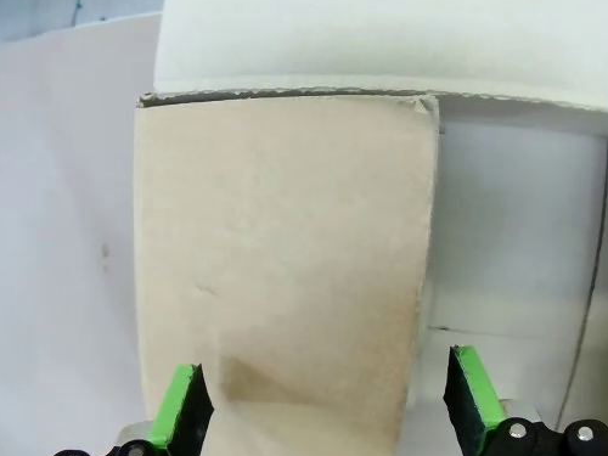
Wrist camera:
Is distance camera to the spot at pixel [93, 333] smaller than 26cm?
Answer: no
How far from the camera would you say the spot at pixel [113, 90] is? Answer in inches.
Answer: approx. 11.2in
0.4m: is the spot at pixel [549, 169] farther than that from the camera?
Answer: no
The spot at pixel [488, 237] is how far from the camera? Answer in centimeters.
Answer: approx. 23.8cm
